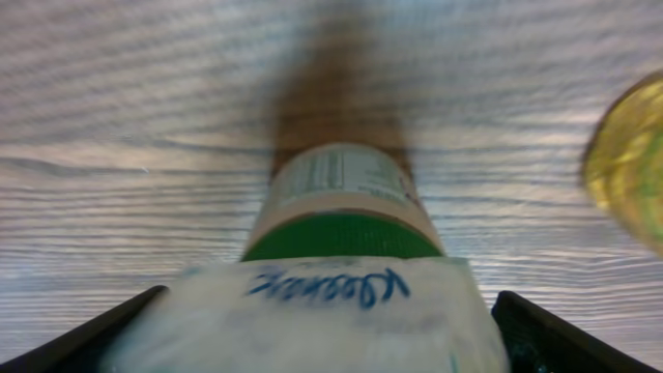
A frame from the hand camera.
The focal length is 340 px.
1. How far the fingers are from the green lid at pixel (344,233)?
0.024 meters.
